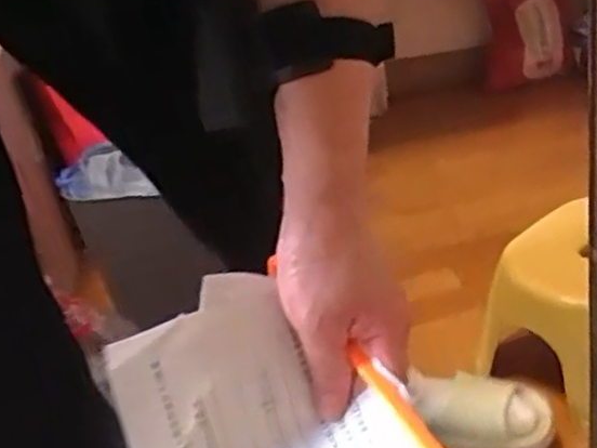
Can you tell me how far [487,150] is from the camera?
178.1 centimetres

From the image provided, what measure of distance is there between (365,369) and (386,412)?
26 mm

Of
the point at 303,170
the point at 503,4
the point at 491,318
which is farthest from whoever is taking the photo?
the point at 503,4

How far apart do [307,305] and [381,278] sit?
40 millimetres

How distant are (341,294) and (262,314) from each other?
52mm

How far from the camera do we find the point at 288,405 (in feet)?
1.28

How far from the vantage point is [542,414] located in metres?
0.82

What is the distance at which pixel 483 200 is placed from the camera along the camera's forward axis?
5.806ft

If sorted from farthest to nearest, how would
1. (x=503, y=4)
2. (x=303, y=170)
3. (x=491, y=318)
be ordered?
(x=503, y=4) > (x=491, y=318) > (x=303, y=170)

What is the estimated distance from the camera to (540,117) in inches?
67.52

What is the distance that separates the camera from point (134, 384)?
370 mm

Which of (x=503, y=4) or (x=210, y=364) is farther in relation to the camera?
(x=503, y=4)

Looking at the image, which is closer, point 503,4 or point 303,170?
point 303,170

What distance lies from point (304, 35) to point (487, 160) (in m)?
1.49

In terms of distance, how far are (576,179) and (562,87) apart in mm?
242

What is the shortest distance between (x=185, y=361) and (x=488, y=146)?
152.9cm

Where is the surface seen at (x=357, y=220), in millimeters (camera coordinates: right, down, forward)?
(32, -2, 380)

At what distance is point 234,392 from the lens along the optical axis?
0.39 meters

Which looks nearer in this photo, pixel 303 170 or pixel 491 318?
pixel 303 170

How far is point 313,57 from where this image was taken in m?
0.38

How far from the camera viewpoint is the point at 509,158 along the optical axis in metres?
1.75

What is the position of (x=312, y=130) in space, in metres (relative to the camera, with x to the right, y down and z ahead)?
(0.008, -0.049, 0.380)

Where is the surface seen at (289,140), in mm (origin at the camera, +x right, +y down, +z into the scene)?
(-3, -44, 390)
